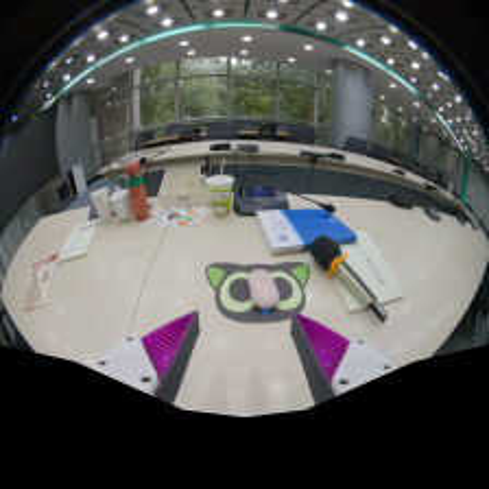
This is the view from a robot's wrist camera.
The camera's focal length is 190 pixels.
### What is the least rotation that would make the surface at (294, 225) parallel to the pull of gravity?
87°

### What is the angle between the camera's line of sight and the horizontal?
39°

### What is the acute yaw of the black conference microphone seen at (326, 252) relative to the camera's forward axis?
33°

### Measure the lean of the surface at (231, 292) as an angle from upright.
89°

